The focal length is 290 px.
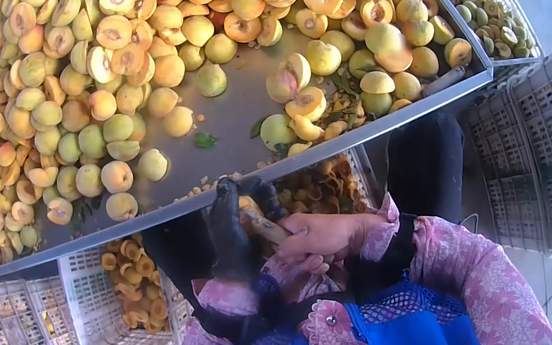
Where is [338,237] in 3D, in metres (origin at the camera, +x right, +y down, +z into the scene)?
(0.075, 0.078, 0.329)

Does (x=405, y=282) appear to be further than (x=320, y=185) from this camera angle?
No

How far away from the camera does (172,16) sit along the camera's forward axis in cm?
42.2

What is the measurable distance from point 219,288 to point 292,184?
1.147ft

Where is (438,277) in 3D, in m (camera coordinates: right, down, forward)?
(0.201, 0.132, 0.294)

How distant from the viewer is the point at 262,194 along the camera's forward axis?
1.264ft

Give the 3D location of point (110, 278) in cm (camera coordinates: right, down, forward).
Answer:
(-55.0, 37.4, 80.7)

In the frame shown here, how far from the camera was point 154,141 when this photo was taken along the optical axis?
0.505 meters

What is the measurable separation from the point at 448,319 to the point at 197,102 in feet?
1.676

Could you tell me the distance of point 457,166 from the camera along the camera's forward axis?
0.402 metres

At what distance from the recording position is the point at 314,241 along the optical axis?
0.324 meters

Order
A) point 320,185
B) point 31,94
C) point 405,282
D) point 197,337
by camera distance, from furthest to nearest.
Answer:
point 320,185
point 31,94
point 197,337
point 405,282

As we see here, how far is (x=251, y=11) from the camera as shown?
43.7 cm

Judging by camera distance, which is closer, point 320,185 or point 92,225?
point 92,225

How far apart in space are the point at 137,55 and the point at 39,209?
484 millimetres

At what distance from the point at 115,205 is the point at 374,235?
1.321ft

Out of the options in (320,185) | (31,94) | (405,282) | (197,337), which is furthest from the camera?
(320,185)

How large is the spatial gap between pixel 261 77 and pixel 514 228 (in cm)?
91.2

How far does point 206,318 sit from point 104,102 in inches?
14.97

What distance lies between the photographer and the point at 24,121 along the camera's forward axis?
38.5 cm

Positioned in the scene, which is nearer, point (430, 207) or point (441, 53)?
point (430, 207)

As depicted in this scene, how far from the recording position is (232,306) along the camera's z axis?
345 mm

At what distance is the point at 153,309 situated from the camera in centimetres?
77.7
